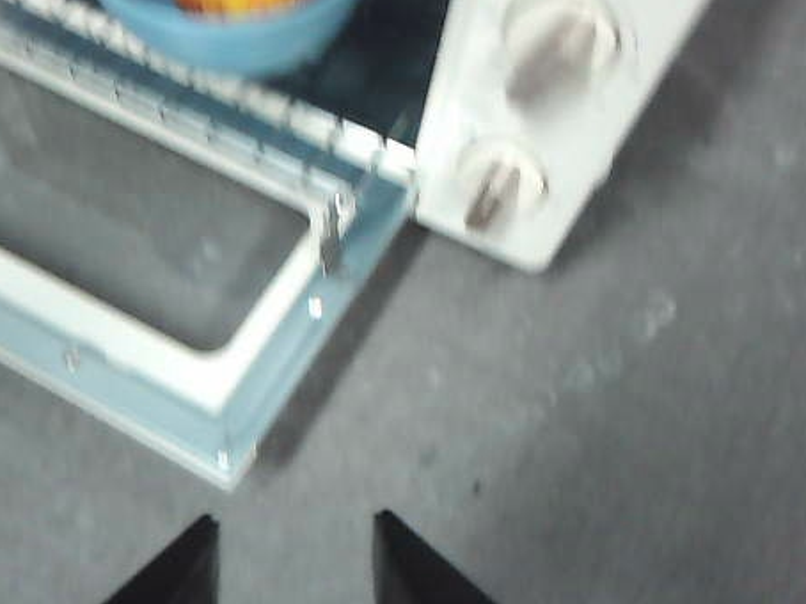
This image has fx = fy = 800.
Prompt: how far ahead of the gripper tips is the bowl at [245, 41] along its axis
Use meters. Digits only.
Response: 0.212

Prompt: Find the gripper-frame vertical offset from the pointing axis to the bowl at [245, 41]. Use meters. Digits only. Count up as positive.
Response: 0.070

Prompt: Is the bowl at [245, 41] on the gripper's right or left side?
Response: left

